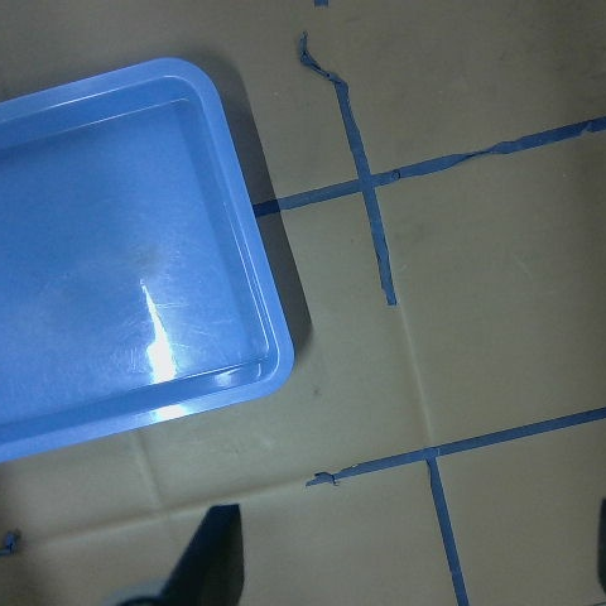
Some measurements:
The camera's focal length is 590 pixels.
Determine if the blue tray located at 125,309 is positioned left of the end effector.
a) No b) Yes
b) Yes
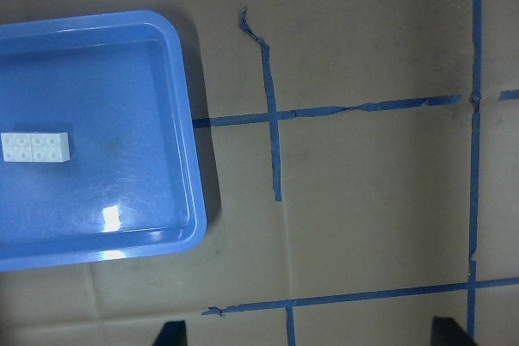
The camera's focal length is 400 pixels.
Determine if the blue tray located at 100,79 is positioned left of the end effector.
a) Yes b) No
a) Yes
